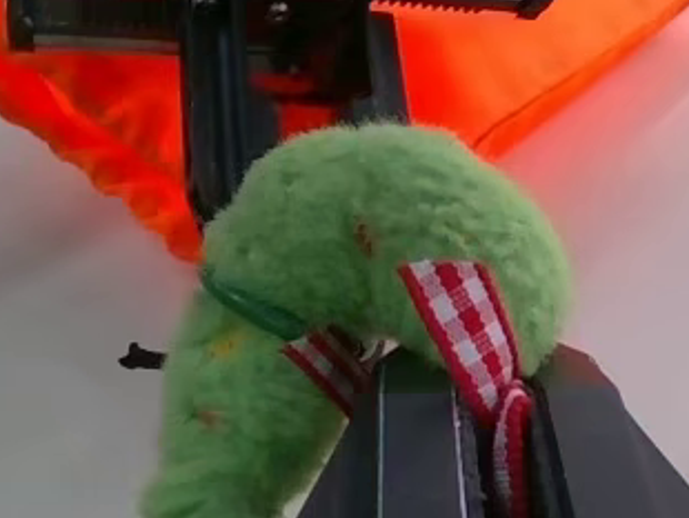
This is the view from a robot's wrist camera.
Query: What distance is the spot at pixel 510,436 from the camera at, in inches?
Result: 3.0in
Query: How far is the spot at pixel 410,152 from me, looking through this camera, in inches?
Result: 3.4in
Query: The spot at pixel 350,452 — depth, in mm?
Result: 76mm
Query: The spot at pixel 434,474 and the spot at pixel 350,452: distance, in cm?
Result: 1.0cm
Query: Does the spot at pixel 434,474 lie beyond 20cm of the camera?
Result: no
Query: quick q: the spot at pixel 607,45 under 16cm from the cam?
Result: no
